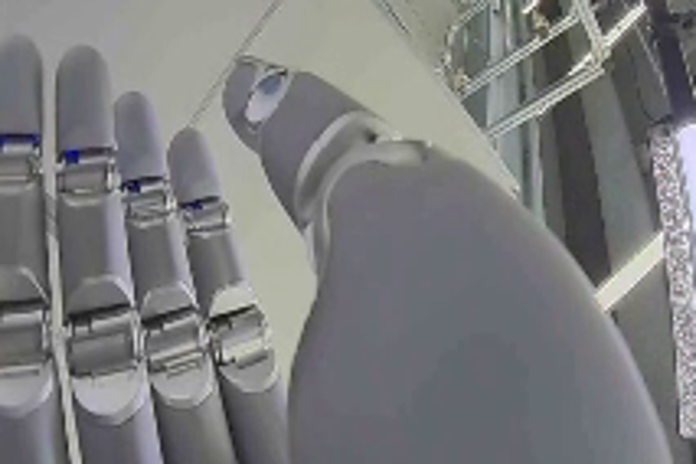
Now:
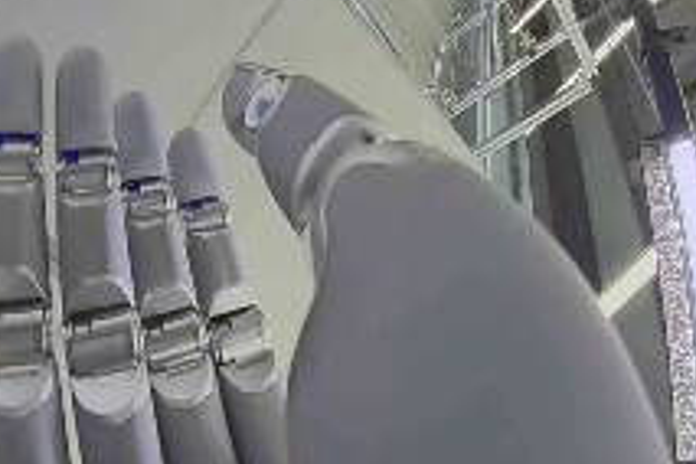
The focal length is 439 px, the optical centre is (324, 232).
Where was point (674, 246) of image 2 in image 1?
[681, 230]
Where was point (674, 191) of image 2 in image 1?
[682, 176]
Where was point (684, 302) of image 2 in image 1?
[691, 285]
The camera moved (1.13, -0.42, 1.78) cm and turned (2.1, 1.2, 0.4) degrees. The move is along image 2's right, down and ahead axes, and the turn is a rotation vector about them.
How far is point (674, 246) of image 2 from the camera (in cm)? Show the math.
Match in image 1: (681, 230)
Lens distortion: too large to triangulate
Depth by eye ≈ 51.2 cm
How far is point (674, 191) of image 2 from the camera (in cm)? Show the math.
Match in image 1: (682, 176)
Lens distortion: too large to triangulate
Depth by eye ≈ 52.8 cm
